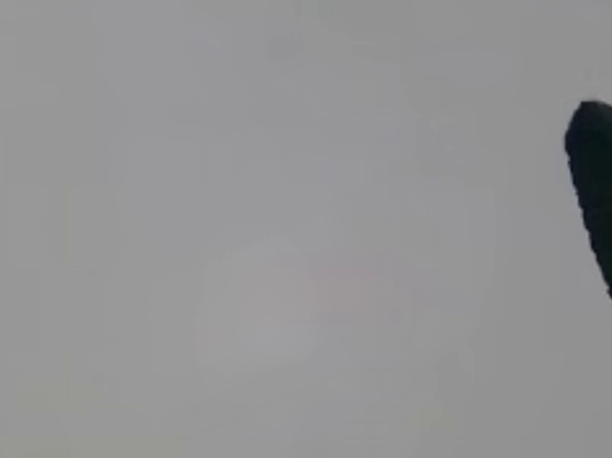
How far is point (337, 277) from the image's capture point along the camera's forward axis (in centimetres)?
29.9

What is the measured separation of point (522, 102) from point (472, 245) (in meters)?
0.09

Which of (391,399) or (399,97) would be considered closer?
(391,399)

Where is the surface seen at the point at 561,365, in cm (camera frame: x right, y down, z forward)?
(8.1, 4.4, 29.3)

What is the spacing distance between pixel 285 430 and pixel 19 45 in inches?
7.94

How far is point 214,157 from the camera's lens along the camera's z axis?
1.065ft

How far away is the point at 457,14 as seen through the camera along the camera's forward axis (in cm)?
42.2

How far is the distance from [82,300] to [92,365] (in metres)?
0.03

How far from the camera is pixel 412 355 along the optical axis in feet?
0.93

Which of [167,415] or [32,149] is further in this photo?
[32,149]

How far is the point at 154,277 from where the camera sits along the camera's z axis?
0.28 metres

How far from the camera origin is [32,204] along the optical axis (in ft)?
0.96

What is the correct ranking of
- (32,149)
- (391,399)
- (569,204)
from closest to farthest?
(391,399) < (32,149) < (569,204)

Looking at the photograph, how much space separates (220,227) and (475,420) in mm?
104

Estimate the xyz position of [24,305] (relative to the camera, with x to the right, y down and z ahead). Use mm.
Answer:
(-90, 25, 264)

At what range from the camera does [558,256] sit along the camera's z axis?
0.33 metres

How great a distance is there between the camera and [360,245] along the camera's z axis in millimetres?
310

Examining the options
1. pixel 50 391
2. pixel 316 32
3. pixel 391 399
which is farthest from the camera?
pixel 316 32

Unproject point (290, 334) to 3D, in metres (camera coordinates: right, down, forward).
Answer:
(-0.006, 0.034, 0.279)

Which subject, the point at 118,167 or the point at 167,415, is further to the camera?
the point at 118,167

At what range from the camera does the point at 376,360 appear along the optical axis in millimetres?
279

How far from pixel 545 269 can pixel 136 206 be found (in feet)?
0.49

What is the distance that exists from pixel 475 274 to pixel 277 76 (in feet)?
0.40
